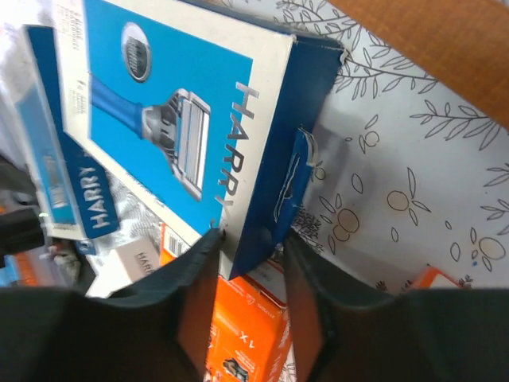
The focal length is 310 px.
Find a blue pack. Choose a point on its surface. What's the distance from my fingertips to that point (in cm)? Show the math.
Where the fingertips would meet: pixel (251, 234), depth ≈ 14.9 cm
Blue pack: pixel (75, 198), depth ≈ 27.8 cm
Ahead = object depth - fingertip depth = 27.8 - 14.9 = 12.9 cm
Right of the fingertips ≈ -16.0 cm
Down from the fingertips ≈ -1.5 cm
Straight-line distance = sqrt(ahead^2 + right^2 + down^2) = sqrt(12.9^2 + (-16.0)^2 + (-1.5)^2) = 20.6 cm
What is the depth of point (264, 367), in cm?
16.5
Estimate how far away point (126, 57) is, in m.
0.163
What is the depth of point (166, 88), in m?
0.146
